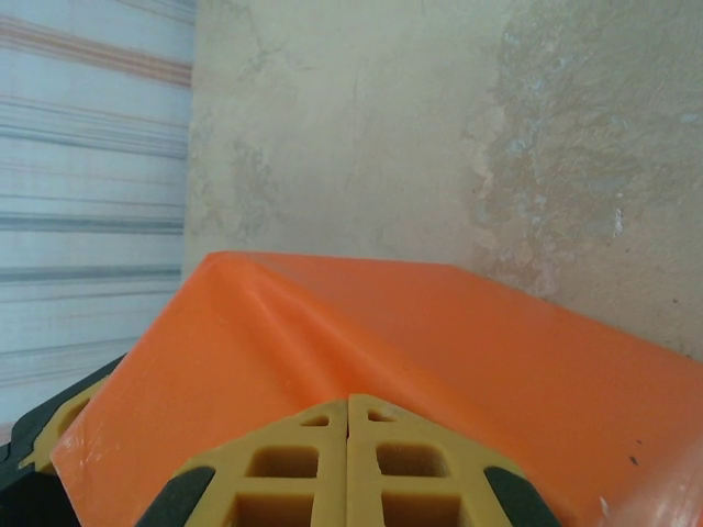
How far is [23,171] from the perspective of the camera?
542mm

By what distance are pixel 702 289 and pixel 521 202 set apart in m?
0.09

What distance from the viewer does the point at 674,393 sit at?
0.13 m

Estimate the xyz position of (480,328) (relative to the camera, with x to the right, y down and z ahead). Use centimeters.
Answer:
(4.7, 2.4, 15.4)

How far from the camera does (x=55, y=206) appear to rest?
57.1 centimetres

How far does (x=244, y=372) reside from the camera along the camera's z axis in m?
0.12

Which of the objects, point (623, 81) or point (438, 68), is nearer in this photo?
point (623, 81)

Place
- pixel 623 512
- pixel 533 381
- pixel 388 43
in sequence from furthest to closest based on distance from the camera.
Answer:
1. pixel 388 43
2. pixel 533 381
3. pixel 623 512

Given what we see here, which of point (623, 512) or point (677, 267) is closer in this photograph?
point (623, 512)

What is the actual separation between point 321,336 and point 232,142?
0.42 meters

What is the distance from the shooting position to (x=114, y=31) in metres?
0.57

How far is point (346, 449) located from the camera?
0.07 metres

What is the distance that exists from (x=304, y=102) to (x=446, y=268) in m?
0.21

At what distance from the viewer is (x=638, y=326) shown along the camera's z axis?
0.18 metres

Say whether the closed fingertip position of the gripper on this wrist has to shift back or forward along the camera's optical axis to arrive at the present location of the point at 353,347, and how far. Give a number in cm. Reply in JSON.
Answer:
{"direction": "forward", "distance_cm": 2.2}

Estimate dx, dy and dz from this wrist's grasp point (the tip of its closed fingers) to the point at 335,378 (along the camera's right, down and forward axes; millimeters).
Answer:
(-4, -4, 18)

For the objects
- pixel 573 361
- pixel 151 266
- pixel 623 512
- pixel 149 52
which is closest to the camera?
pixel 623 512

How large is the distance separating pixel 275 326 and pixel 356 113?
23.6cm

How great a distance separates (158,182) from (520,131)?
22.15 inches

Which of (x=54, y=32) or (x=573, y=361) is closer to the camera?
(x=573, y=361)

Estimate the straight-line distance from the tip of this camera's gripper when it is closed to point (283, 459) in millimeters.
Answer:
24

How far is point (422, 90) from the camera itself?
0.27 meters

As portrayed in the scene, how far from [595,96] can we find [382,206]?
14.6 centimetres

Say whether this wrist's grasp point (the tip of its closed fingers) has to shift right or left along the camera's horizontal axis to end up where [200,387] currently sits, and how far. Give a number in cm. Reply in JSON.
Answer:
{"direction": "left", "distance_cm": 4.3}

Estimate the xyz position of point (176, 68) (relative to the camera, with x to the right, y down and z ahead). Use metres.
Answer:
(-0.249, -0.277, 0.620)

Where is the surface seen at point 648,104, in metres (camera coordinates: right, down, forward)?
(0.125, -0.065, 0.179)

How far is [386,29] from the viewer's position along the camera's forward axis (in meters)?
0.30
